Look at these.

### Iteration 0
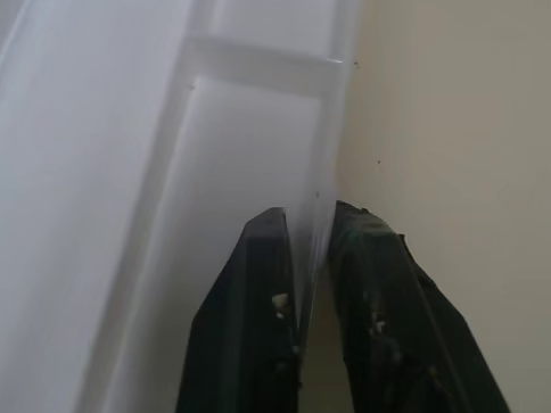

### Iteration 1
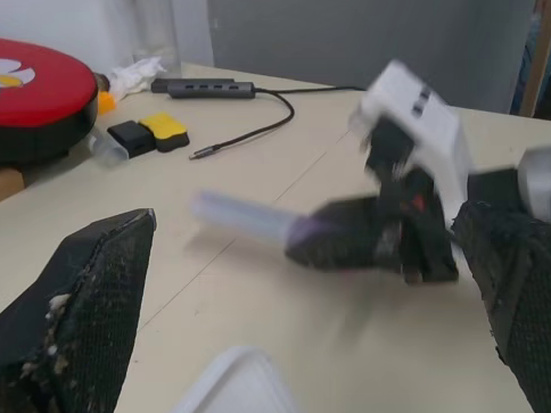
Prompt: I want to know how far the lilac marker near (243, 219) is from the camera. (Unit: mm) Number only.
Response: 301

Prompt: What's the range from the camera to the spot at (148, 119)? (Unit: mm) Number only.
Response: 519

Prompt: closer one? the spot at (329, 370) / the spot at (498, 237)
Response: spot at (498, 237)

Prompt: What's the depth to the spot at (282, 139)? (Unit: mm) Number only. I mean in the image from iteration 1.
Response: 499

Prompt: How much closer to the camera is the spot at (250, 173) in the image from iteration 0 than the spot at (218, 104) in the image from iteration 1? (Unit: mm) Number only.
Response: 496

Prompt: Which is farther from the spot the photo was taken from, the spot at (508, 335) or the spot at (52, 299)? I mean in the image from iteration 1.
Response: spot at (508, 335)

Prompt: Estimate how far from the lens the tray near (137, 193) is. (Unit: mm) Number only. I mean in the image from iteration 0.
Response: 105

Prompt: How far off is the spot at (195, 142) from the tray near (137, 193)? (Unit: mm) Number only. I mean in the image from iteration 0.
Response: 18

